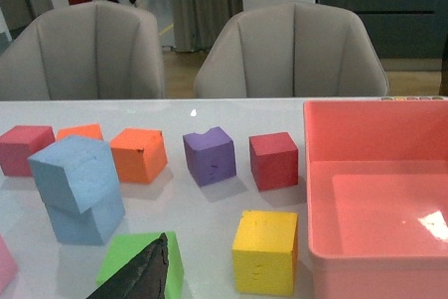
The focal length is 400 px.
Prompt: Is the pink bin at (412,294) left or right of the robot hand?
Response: right

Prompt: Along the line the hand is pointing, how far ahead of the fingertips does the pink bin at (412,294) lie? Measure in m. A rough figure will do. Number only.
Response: 0.16

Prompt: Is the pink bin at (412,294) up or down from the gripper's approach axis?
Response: down

